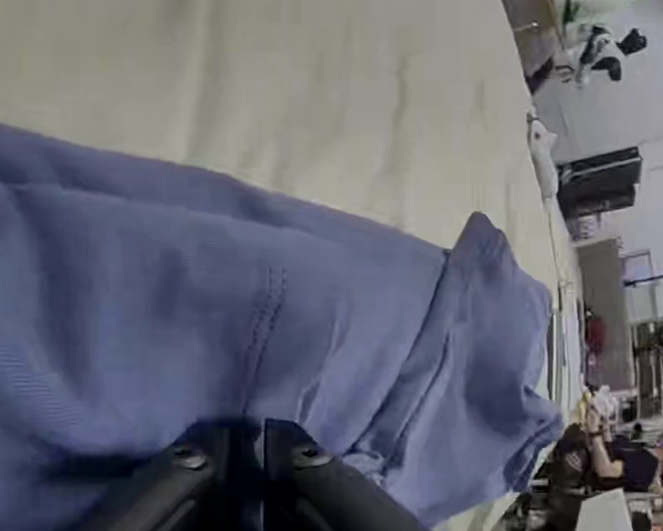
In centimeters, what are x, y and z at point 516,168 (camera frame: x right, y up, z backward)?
(23.8, 11.7, -57.5)

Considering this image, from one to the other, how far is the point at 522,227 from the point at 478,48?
0.224 m

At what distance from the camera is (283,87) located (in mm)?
170

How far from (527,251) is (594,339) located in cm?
331.6

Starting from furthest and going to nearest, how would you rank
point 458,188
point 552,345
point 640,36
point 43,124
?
point 640,36, point 552,345, point 458,188, point 43,124

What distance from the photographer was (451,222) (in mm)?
317

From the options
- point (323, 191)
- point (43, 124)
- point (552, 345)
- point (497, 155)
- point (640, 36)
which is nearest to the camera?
point (43, 124)

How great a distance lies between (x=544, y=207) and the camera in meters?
0.756

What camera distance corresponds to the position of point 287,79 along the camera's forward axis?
0.172 meters

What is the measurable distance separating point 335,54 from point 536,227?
1.708 ft

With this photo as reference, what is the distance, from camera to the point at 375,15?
0.260 metres

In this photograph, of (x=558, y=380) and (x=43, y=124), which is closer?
(x=43, y=124)

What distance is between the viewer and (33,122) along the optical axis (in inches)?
3.36

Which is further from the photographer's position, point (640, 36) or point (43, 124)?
point (640, 36)

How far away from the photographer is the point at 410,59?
299mm

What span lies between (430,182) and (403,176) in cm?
4.1

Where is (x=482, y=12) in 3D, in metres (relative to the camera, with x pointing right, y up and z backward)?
(0.257, 0.391, -0.673)

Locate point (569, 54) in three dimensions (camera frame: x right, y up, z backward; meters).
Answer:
(2.149, 1.733, -3.600)

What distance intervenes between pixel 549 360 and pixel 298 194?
53.9 cm

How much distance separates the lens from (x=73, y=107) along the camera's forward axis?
0.310 ft

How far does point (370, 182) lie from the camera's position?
0.727ft

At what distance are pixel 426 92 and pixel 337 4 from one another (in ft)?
0.382

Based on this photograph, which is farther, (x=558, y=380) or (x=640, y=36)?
(x=640, y=36)
